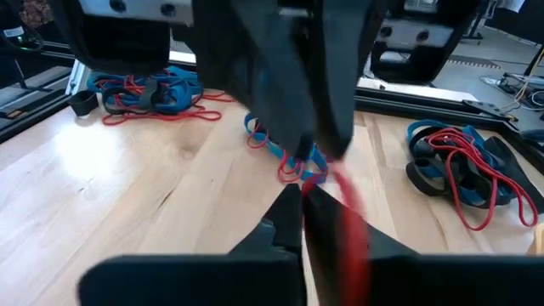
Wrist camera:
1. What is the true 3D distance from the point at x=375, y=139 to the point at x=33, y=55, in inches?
26.4 inches
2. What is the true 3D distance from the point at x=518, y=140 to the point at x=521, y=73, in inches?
168.3 inches
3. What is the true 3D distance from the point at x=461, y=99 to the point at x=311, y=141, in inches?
24.2 inches
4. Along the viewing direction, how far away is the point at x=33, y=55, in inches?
21.6 inches
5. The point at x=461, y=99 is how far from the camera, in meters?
0.552 meters
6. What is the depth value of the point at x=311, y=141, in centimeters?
7.2 centimeters
